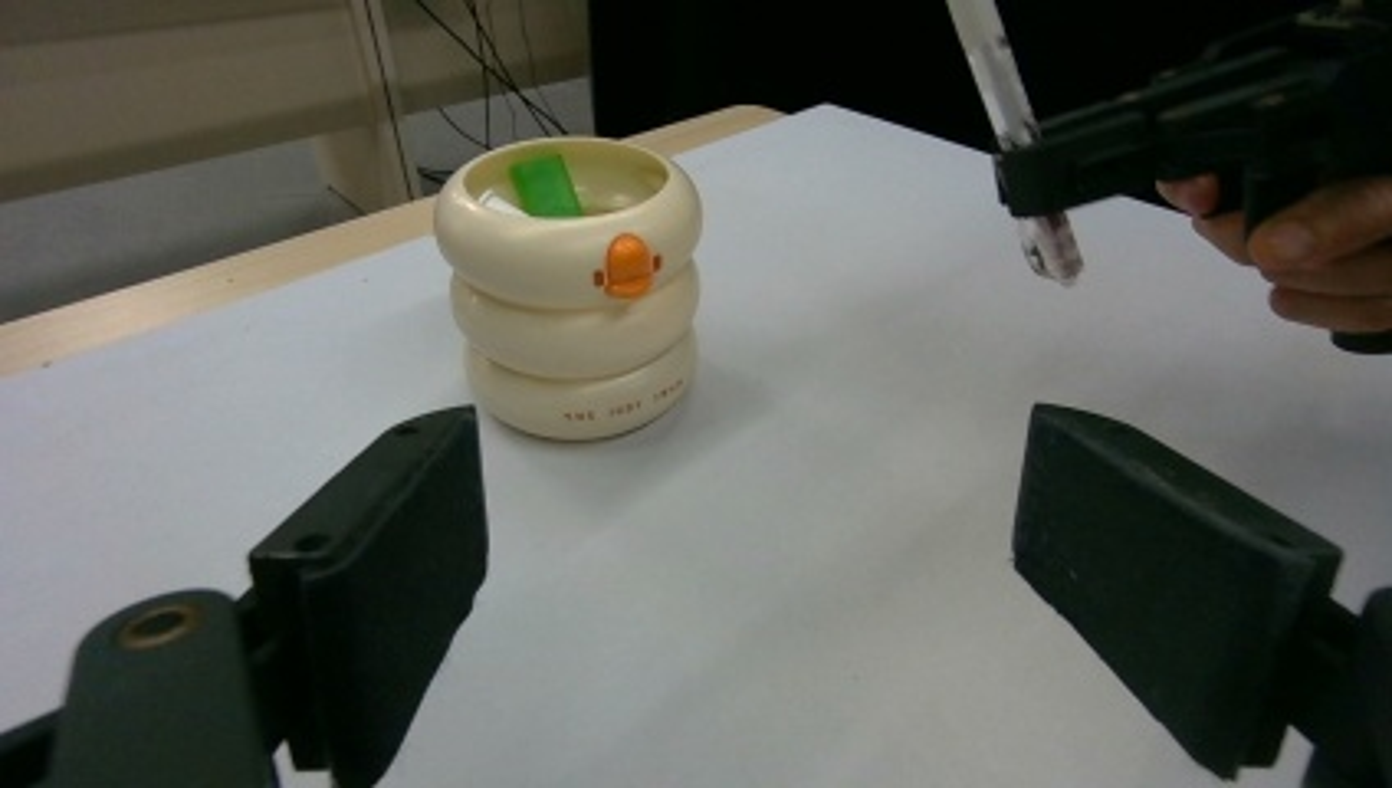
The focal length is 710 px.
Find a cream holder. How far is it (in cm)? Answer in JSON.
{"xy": [572, 287], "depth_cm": 24.3}
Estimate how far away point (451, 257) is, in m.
0.253
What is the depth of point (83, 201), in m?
1.990
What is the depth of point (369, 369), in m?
0.334
